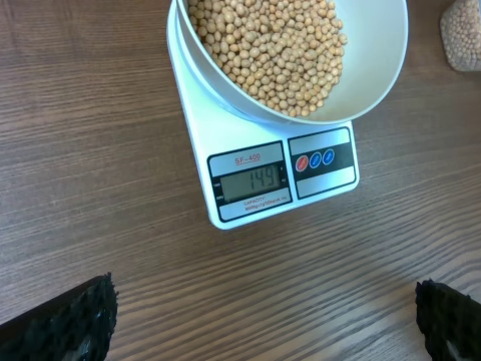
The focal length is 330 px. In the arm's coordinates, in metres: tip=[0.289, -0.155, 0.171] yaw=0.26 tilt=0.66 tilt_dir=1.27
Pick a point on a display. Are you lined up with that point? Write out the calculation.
Display: pixel (248, 184)
Going straight down, the gripper lands at: (187, 240)
Offset right in the image ≈ 0.044 m
Offset up in the image ≈ 0.046 m
Image right, in the arm's axes = (cos(yaw), sin(yaw)) = (cos(0.26), sin(0.26)) = (0.966, 0.257)
Image up, in the arm's axes = (-sin(yaw), cos(yaw)) = (-0.257, 0.966)
Move = offset right × image right + offset up × image up = 0.044 × (0.966, 0.257) + 0.046 × (-0.257, 0.966) = (0.031, 0.056) m
Goal = tip + move = (0.289, -0.155) + (0.031, 0.056) = (0.320, -0.099) m
Distance to move = √(0.031² + 0.056²) = 0.064 m
Lined up (within 0.02 m)? 0.064 ≥ 0.02, so no
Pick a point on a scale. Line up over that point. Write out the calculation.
Scale: pixel (275, 166)
Going straight down, the gripper lands at: (187, 240)
Offset right in the image ≈ 0.068 m
Offset up in the image ≈ 0.062 m
Image right, in the arm's axes = (cos(yaw), sin(yaw)) = (cos(0.26), sin(0.26)) = (0.966, 0.257)
Image up, in the arm's axes = (-sin(yaw), cos(yaw)) = (-0.257, 0.966)
Move = offset right × image right + offset up × image up = 0.068 × (0.966, 0.257) + 0.062 × (-0.257, 0.966) = (0.050, 0.077) m
Goal = tip + move = (0.289, -0.155) + (0.050, 0.077) = (0.339, -0.078) m
Distance to move = √(0.050² + 0.077²) = 0.092 m
Lined up before the move (within 0.02 m)? 0.092 ≥ 0.02, so no
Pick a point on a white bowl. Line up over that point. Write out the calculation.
White bowl: pixel (375, 18)
Going straight down, the gripper lands at: (187, 240)
Offset right in the image ≈ 0.127 m
Offset up in the image ≈ 0.177 m
Image right, in the arm's axes = (cos(yaw), sin(yaw)) = (cos(0.26), sin(0.26)) = (0.966, 0.257)
Image up, in the arm's axes = (-sin(yaw), cos(yaw)) = (-0.257, 0.966)
Move = offset right × image right + offset up × image up = 0.127 × (0.966, 0.257) + 0.177 × (-0.257, 0.966) = (0.077, 0.204) m
Goal = tip + move = (0.289, -0.155) + (0.077, 0.204) = (0.366, 0.049) m
Distance to move = √(0.077² + 0.204²) = 0.218 m
Lined up before the move (within 0.02 m)? 0.218 ≥ 0.02, so no
